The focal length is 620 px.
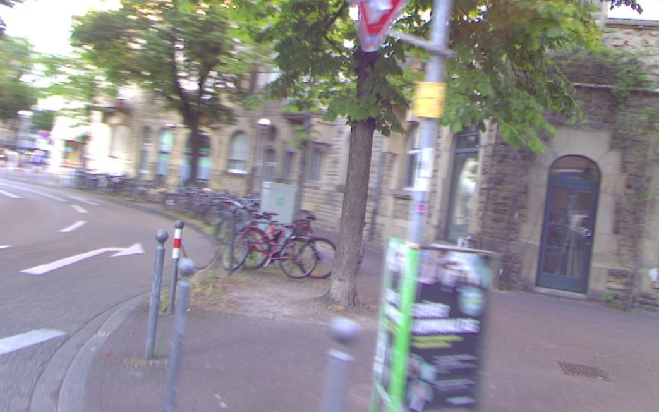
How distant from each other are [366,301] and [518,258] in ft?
15.5

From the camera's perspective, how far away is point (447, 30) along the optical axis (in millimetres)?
3639

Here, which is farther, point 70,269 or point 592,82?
point 592,82

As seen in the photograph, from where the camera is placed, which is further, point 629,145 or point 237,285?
point 629,145

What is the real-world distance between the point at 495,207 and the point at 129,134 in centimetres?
2946

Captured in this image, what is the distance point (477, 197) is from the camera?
13.2 meters

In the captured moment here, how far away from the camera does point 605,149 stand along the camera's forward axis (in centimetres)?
1183

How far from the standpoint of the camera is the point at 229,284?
29.6 feet

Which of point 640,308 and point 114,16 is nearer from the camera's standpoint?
point 640,308

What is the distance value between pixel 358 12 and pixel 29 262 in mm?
7462

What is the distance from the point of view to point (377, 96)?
767cm

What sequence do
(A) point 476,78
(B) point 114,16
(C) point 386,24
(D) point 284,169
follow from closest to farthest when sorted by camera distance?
(C) point 386,24 < (A) point 476,78 < (B) point 114,16 < (D) point 284,169

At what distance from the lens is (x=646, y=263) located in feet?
37.9

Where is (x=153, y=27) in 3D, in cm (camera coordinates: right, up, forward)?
(-637, 623, 2282)

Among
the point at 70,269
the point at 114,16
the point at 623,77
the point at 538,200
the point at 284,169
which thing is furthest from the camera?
the point at 284,169

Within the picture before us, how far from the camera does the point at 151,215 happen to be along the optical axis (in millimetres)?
23453

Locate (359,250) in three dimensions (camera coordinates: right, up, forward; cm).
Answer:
(38, -54, 781)

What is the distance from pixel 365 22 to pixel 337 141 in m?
20.4

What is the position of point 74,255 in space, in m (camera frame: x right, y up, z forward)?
(-4.09, -0.77, 10.27)

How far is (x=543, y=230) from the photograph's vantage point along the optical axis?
1223 cm

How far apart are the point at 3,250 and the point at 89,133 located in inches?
1027

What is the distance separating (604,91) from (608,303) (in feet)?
12.9

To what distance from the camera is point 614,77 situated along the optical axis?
1167 centimetres
